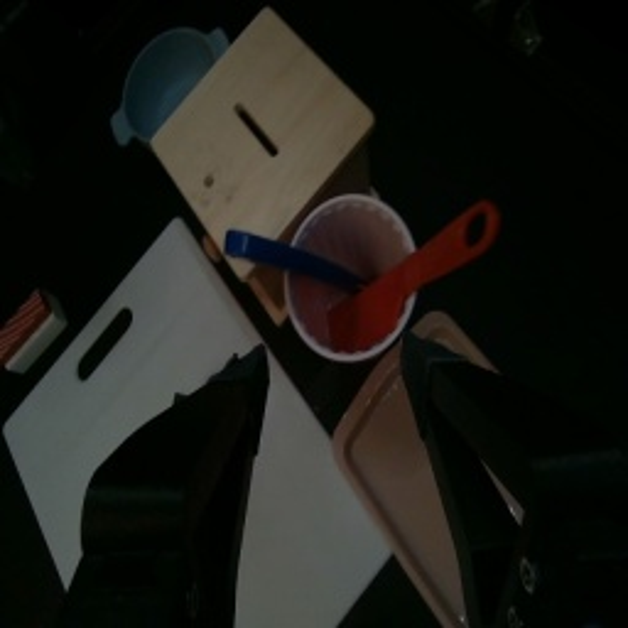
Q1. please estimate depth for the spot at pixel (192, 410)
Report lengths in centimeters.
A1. 9.5 centimeters

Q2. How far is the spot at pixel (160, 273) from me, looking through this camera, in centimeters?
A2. 44.1 centimeters

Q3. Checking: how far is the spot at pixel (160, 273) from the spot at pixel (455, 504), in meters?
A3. 0.406 meters

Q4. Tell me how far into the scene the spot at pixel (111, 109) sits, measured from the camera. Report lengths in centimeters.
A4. 52.8 centimeters

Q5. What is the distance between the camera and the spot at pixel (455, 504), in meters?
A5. 0.107 meters

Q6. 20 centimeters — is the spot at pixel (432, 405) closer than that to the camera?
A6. yes

